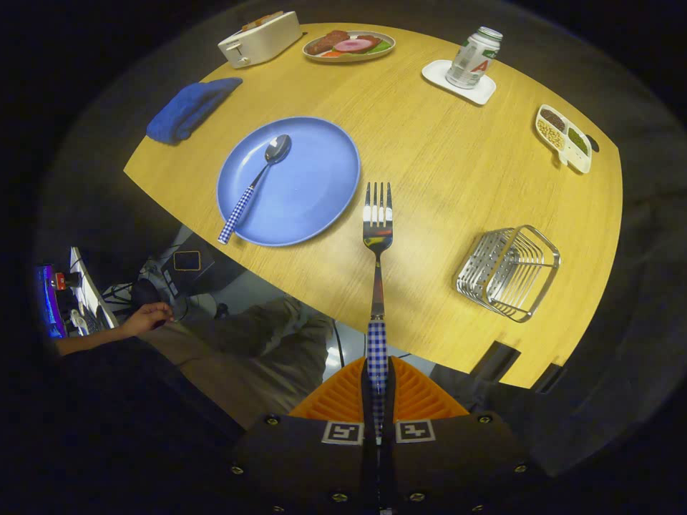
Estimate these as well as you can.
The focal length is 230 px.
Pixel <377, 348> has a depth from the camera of 12.3 centimeters.
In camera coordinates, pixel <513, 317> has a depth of 27.2 centimeters.
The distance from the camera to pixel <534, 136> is 26.7 centimeters.
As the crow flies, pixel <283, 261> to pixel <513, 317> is 34.5 centimeters.
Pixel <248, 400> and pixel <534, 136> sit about 65.4 centimeters from each other.
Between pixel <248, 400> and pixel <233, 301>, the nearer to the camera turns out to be pixel <248, 400>.
